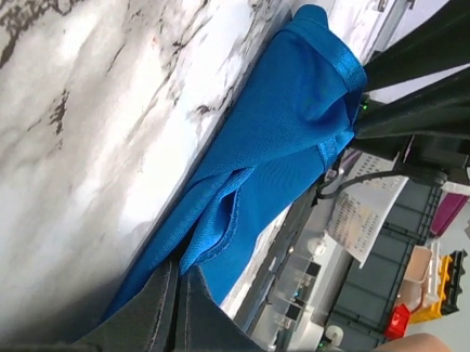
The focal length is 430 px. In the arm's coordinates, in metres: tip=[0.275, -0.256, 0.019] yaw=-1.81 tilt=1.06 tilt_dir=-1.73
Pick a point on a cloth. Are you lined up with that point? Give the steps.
Cloth: at (286, 130)
Going straight down, the gripper lands at: (163, 264)
Gap right in the image ≈ 0.052 m
Gap up in the image ≈ 0.033 m
Image right, in the arm's axes = (cos(yaw), sin(yaw)) = (cos(-1.81), sin(-1.81)) = (-0.237, -0.972)
Image up, in the arm's axes = (-sin(yaw), cos(yaw)) = (0.972, -0.237)
Move = gap right × image right + gap up × image up = 0.052 × (-0.237, -0.972) + 0.033 × (0.972, -0.237) = (0.020, -0.058) m
Goal = tip + move = (0.275, -0.256) + (0.020, -0.058) = (0.295, -0.314) m
Distance to move = √(0.020² + (-0.058)²) = 0.061 m
Lined up (within 0.02 m)? 0.061 ≥ 0.02, so no
